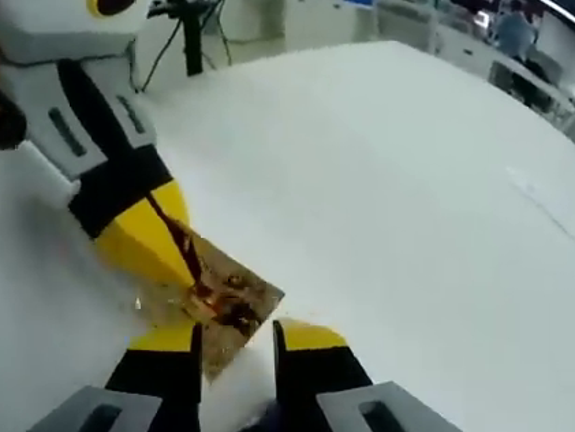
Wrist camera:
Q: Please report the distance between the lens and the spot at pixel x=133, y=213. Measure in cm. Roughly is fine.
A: 10 centimetres, roughly.
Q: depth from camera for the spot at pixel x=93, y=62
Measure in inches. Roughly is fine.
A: 4 inches, roughly.
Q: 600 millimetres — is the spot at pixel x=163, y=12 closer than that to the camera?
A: Yes.
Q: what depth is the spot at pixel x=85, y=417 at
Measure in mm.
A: 41 millimetres, roughly.
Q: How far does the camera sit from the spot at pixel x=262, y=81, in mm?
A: The depth is 394 millimetres.
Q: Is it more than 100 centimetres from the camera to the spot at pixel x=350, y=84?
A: No.
